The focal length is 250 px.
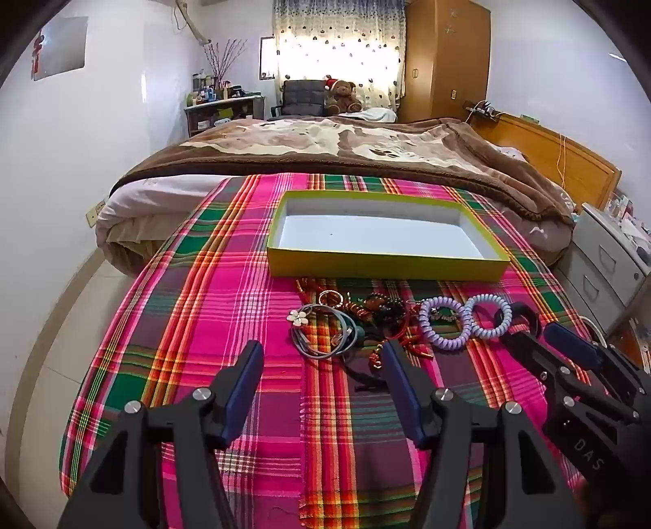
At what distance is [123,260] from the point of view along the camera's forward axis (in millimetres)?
631

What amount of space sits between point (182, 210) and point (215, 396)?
623 mm

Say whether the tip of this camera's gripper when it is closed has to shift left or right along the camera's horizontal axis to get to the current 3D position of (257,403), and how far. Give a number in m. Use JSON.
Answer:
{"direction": "left", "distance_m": 0.044}

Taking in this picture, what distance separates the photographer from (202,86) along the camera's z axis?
5.824ft

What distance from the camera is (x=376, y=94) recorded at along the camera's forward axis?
205.6cm

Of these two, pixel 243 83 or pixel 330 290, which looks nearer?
pixel 330 290

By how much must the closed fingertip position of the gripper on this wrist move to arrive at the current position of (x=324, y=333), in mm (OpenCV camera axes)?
(3, 9, 72)

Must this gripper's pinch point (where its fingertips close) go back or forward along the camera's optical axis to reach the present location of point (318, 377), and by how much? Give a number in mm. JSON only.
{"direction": "forward", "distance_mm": 43}

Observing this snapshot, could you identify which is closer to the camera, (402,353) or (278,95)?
(402,353)

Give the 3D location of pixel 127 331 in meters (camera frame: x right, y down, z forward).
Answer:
(-0.186, 0.049, 0.184)

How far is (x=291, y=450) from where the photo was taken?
131 mm

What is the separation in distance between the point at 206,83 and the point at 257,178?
251.1cm

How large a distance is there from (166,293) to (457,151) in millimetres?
1578

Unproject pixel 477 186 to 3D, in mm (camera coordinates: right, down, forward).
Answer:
(447, -268, 579)

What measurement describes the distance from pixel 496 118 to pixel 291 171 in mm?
1819

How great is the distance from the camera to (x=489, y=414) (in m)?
0.06

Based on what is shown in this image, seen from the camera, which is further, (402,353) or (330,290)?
(330,290)

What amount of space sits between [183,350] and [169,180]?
57.5 cm

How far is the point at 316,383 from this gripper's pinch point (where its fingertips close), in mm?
55

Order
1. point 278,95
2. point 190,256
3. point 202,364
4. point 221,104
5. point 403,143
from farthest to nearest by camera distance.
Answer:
point 278,95
point 221,104
point 403,143
point 190,256
point 202,364

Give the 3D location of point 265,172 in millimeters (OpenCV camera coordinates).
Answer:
(-144, -276, 588)

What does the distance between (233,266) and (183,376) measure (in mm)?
132

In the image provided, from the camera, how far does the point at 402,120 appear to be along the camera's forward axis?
82.87 inches

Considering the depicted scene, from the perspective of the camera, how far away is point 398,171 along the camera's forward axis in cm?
58.4

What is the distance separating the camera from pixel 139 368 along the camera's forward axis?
0.16 m

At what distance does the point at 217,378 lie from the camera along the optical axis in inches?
3.23

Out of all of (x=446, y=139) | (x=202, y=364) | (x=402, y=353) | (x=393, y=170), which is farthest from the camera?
(x=446, y=139)
